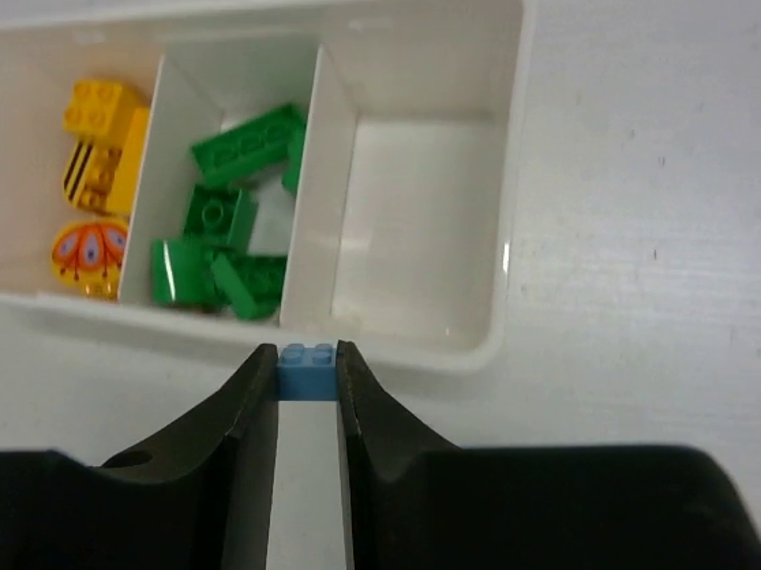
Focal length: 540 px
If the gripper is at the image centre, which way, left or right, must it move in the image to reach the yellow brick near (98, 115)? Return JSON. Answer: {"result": "left"}
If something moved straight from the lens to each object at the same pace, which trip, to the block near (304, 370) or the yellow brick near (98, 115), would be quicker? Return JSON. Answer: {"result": "the block"}
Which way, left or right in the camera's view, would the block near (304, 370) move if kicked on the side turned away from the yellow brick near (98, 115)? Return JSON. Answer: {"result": "left"}
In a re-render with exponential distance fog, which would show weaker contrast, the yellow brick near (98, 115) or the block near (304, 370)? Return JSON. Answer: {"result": "the yellow brick"}
